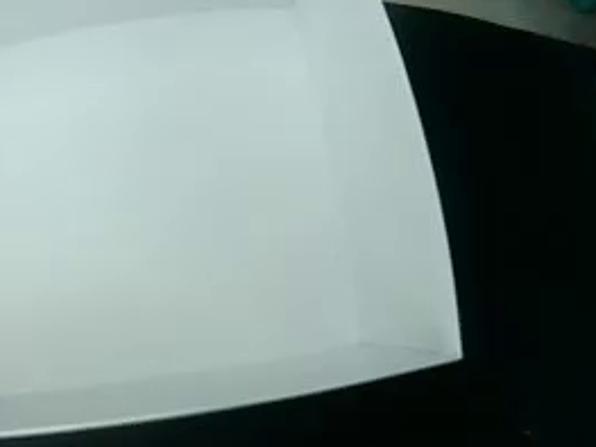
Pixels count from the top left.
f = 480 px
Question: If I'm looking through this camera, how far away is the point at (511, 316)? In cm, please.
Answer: 39.6 centimeters

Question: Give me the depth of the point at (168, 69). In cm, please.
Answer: 36.3 centimeters

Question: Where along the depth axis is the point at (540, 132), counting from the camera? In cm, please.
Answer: 44.4 centimeters

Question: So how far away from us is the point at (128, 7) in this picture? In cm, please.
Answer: 34.7 centimeters

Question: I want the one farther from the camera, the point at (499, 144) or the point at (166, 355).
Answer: the point at (499, 144)

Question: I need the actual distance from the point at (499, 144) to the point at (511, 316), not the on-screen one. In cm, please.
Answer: 15.7 centimeters

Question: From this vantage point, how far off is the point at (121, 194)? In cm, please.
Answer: 33.5 centimeters

